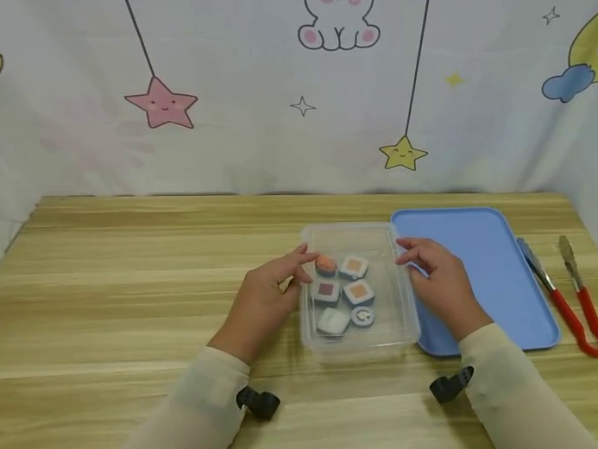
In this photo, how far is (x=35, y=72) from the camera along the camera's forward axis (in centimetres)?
64.4

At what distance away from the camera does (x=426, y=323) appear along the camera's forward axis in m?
0.601

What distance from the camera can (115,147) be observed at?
752mm

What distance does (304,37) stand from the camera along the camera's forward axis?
1.889ft

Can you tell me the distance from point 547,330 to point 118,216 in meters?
0.736

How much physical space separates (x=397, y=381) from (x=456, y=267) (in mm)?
190

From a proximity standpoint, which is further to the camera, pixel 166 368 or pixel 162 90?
pixel 162 90

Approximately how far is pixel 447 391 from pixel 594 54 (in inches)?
23.66

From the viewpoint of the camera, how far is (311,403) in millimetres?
556

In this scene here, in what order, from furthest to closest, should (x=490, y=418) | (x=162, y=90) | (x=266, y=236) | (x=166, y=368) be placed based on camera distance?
(x=266, y=236) > (x=162, y=90) > (x=166, y=368) > (x=490, y=418)

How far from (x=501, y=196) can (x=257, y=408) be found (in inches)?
24.72

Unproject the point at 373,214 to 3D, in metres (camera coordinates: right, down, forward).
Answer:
(0.147, -0.021, 0.813)

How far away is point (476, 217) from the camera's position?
2.397ft

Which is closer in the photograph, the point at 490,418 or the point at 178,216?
the point at 490,418

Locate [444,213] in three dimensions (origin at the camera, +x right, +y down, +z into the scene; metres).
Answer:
(0.267, -0.021, 0.746)

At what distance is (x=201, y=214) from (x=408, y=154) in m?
0.395

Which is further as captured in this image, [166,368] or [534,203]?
[534,203]

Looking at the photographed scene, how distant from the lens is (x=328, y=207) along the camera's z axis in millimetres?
826

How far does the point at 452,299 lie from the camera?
0.515 meters

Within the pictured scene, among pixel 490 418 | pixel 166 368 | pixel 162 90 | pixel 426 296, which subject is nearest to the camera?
pixel 490 418

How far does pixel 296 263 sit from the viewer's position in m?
0.555

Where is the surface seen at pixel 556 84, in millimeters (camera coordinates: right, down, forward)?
(411, -249, 609)

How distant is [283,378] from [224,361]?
0.404ft
